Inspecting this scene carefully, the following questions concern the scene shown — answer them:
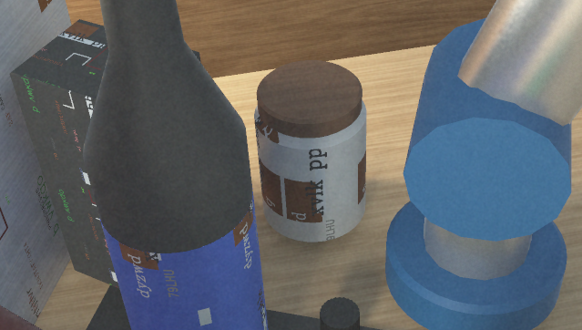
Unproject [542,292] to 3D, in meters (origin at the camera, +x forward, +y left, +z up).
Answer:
(0.513, -0.152, -0.077)

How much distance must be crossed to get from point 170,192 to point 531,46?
0.19 m

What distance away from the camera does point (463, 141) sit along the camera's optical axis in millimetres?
436

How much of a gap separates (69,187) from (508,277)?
0.904 feet

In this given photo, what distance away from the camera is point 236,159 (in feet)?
1.26

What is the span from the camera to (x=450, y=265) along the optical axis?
52.3 cm

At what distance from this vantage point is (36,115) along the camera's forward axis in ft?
1.62

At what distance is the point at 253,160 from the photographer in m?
0.67

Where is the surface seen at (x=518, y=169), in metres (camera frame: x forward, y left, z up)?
(0.439, -0.118, -0.002)

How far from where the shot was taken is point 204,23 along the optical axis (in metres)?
0.89

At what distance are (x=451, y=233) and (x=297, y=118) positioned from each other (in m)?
0.12

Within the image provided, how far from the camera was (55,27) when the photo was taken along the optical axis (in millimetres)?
545

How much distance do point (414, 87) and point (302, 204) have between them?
0.697 feet

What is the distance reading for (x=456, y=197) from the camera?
1.516 feet

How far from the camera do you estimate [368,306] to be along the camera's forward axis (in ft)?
1.83

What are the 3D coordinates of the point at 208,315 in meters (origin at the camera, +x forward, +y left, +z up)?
(0.427, 0.042, -0.076)
